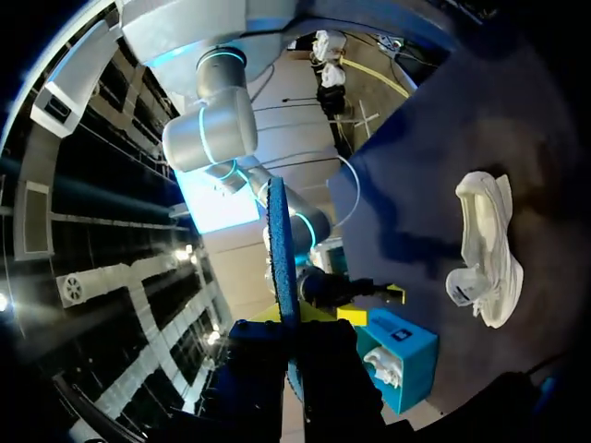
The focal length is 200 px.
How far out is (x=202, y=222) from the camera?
1735 mm

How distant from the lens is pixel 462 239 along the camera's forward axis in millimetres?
307

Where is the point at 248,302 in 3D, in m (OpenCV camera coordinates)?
(-0.591, 1.000, 2.377)

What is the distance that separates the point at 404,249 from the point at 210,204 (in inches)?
63.20

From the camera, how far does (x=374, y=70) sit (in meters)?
1.22

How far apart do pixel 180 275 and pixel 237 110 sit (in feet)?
20.30

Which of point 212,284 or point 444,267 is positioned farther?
point 212,284

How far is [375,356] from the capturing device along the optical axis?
0.62 meters

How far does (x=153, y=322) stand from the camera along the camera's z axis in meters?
3.30

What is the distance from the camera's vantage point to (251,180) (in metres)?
0.63

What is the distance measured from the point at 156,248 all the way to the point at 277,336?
571.2 cm

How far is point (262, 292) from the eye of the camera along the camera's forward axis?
238.1cm

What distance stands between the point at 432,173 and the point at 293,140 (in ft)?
6.82

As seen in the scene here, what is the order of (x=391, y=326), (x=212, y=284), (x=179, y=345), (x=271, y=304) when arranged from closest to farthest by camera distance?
(x=391, y=326) < (x=271, y=304) < (x=179, y=345) < (x=212, y=284)

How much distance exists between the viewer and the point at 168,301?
4.20 m

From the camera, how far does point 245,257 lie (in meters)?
2.26

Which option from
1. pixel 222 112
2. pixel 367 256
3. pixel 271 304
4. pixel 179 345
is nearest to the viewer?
pixel 222 112

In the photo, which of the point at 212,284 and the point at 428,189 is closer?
the point at 428,189

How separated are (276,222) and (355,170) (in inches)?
29.01

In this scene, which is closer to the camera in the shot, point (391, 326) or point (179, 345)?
point (391, 326)

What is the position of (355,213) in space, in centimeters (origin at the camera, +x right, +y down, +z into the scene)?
(26.9, -5.3, 82.0)

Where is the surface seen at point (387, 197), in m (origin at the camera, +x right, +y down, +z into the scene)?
(0.300, -0.090, 0.574)

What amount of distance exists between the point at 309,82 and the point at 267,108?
2.381 feet
